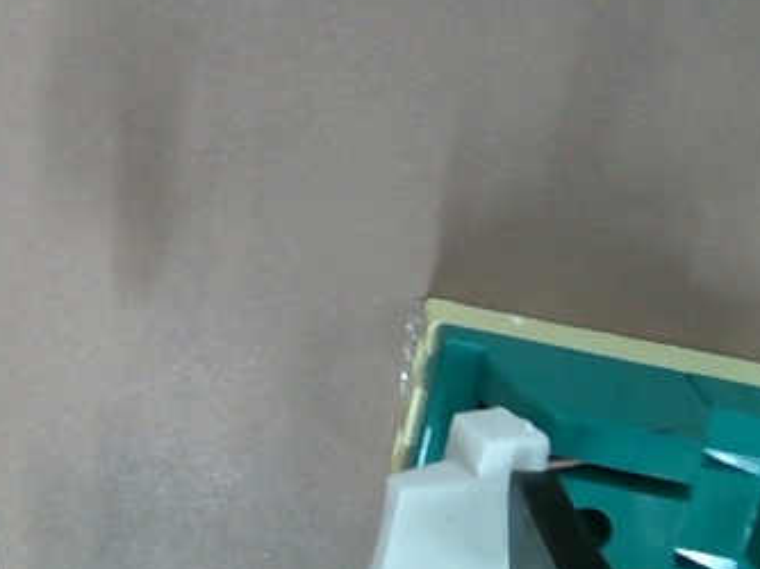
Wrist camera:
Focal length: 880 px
From the wrist camera, does the white handle show up left or right of the gripper?
Answer:
right
The white handle — depth, in mm? A rough figure will do.
Answer:
148
